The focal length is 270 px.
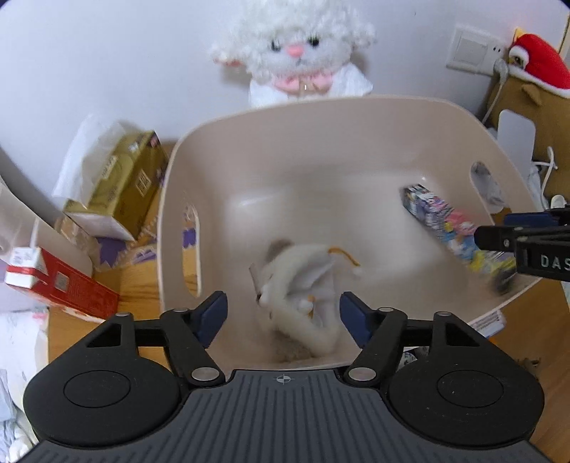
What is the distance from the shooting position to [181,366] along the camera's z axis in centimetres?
6.2

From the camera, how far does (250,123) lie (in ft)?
0.735

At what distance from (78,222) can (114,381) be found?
1.048ft

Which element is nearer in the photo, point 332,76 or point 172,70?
point 332,76

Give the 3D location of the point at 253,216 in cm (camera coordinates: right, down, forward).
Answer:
(-3.5, -1.9, 29.7)

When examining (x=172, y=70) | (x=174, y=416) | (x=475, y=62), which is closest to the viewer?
(x=174, y=416)

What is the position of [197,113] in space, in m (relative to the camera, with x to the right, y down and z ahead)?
(-0.129, -0.178, 0.353)

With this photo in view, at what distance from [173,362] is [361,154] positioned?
0.892 ft

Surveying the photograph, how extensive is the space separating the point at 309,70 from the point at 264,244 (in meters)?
0.182

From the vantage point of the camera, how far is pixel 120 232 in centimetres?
27.7

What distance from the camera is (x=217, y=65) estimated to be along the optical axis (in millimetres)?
293

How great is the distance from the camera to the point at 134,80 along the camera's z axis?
27.3cm

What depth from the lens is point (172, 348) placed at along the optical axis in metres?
0.071

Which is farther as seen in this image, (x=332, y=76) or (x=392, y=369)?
(x=332, y=76)

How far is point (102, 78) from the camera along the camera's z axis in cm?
24.9

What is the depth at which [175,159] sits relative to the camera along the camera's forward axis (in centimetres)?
19.5

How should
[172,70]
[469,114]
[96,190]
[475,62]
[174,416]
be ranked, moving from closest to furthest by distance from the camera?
[174,416] < [469,114] < [96,190] < [172,70] < [475,62]

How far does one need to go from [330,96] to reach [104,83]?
0.299 m

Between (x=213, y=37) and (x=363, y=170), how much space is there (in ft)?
0.824

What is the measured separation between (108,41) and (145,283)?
0.308 meters

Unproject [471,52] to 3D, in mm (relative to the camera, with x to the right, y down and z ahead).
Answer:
(327, -316, 293)

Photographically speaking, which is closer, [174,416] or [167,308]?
[174,416]

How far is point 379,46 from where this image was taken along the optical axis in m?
0.300
